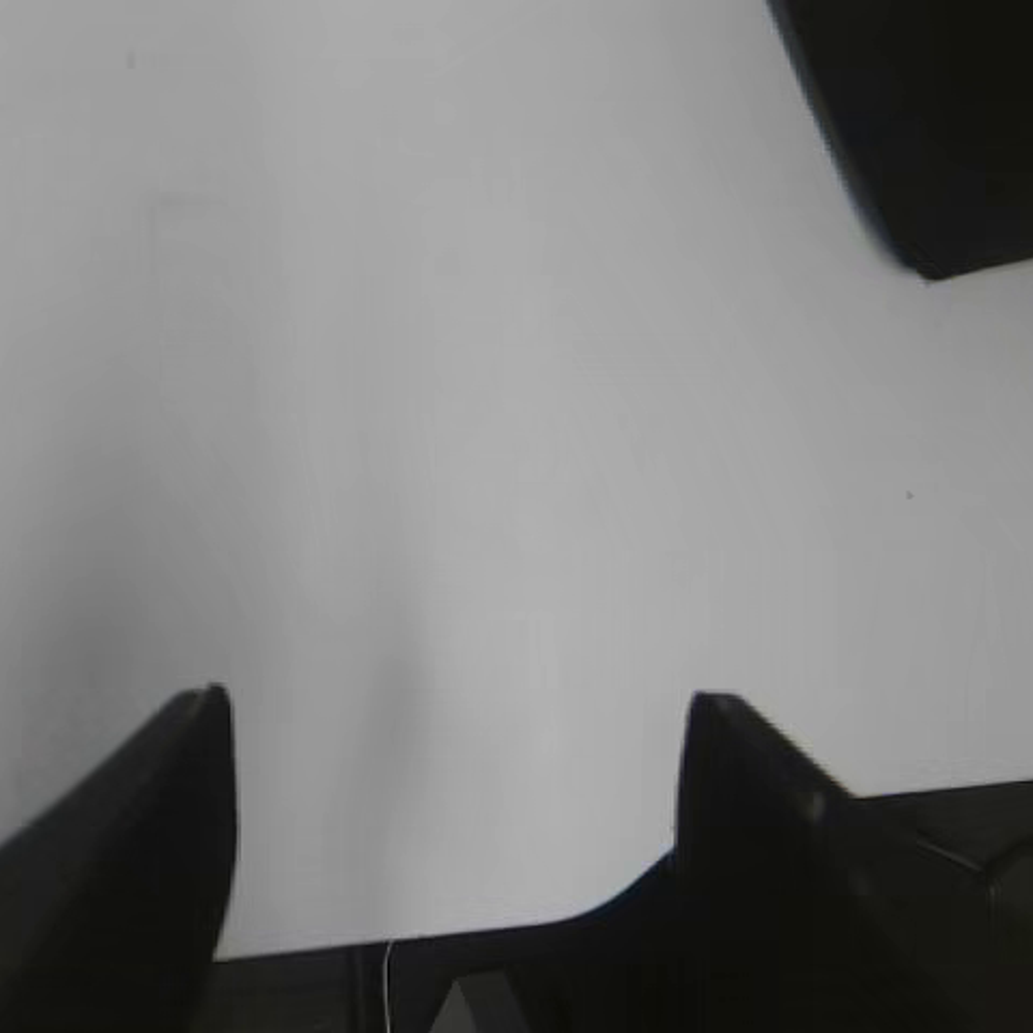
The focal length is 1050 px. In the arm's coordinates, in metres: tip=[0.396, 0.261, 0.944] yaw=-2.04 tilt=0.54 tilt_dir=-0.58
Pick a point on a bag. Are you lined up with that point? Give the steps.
Bag: at (975, 119)
Spot straight below the gripper: (407, 716)
Gap right in the picture ≈ 0.141 m
Gap up in the picture ≈ 0.153 m
Picture right, in the arm's axes = (cos(yaw), sin(yaw)) = (cos(-2.04), sin(-2.04)) = (-0.452, -0.892)
Picture up, in the arm's axes = (-sin(yaw), cos(yaw)) = (0.892, -0.452)
Move = gap right · picture right + gap up · picture up = 0.141 · (-0.452, -0.892) + 0.153 · (0.892, -0.452) = (0.073, -0.195) m
Target = tip + move = (0.396, 0.261) + (0.073, -0.195) = (0.469, 0.066) m
Distance to move = √(0.073² + (-0.195)²) = 0.208 m
Lined up (within 0.02 m)? 0.208 ≥ 0.02, so no
